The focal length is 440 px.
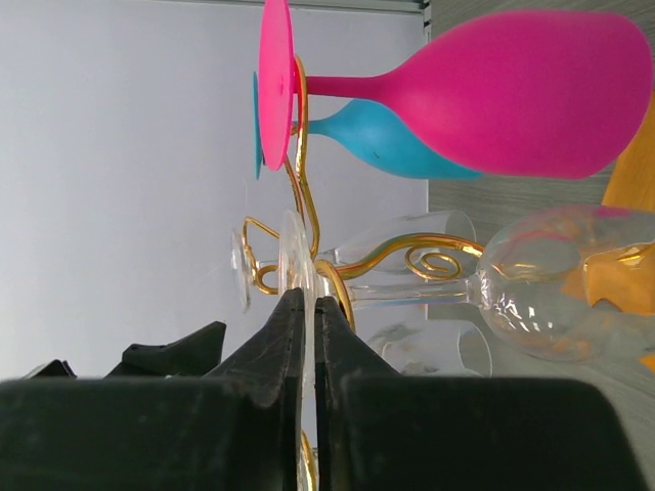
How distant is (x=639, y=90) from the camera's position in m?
0.203

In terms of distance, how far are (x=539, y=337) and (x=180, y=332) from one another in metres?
0.671

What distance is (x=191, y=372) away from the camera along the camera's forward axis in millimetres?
440

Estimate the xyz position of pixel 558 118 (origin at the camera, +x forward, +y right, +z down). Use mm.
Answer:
(197, 102, -57)

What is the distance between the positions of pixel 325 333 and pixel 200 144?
663 mm

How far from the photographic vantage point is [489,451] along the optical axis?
31mm

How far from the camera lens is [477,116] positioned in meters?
0.198

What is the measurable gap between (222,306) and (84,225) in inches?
9.95

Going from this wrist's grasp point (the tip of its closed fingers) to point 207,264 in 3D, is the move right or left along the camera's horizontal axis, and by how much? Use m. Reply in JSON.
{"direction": "left", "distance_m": 0.197}

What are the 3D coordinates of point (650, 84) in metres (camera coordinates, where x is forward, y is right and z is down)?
(0.205, 0.149, -0.074)

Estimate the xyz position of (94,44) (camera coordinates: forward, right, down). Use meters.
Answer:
(0.635, -0.340, -0.293)

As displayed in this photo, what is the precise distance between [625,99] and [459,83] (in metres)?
0.078

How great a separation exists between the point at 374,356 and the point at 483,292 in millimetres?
106

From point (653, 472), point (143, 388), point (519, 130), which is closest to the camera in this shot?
point (143, 388)

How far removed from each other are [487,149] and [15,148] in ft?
2.228

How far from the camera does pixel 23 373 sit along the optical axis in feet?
2.230

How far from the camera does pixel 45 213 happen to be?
0.653 meters

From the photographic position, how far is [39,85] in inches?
24.50

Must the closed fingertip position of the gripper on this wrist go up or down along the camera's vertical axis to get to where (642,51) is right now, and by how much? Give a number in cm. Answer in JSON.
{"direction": "up", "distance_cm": 10.6}

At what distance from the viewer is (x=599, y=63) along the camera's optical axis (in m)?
0.195

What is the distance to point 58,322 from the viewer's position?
68.5 centimetres

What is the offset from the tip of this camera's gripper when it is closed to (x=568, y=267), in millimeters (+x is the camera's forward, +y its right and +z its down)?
(17, 96, -9)

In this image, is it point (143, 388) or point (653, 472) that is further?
point (653, 472)

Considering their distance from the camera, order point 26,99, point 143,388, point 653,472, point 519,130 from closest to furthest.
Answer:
point 143,388, point 519,130, point 653,472, point 26,99

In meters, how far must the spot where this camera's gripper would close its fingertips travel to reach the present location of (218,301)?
0.639

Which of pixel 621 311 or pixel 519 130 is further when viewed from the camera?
pixel 519 130

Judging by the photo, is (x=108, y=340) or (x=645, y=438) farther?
(x=108, y=340)
